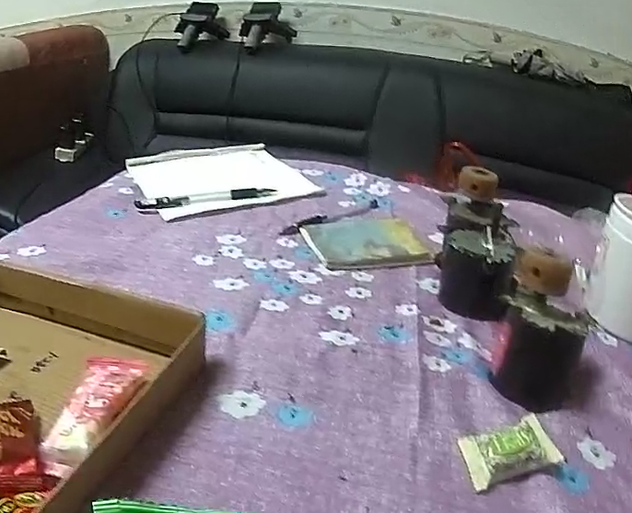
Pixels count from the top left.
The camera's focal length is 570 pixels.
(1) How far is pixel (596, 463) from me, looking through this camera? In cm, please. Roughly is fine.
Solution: 30
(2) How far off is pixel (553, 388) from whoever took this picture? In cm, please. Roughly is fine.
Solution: 33
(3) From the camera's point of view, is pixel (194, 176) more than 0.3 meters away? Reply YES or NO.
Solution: YES
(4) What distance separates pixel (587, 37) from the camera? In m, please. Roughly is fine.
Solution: 1.45
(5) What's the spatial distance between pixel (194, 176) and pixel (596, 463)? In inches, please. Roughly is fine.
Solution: 21
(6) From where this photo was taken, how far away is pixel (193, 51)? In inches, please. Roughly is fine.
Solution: 63
